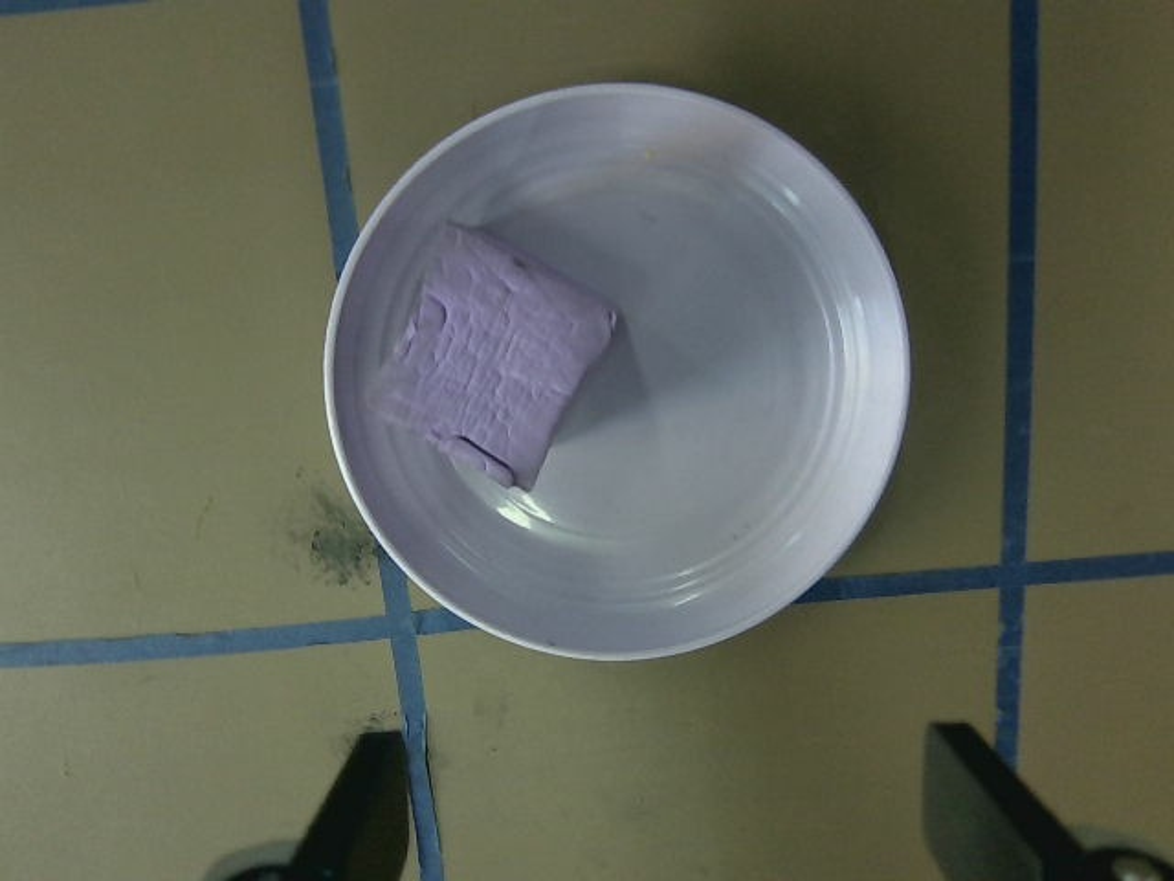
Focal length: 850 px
| the purple block width, estimated | 56mm |
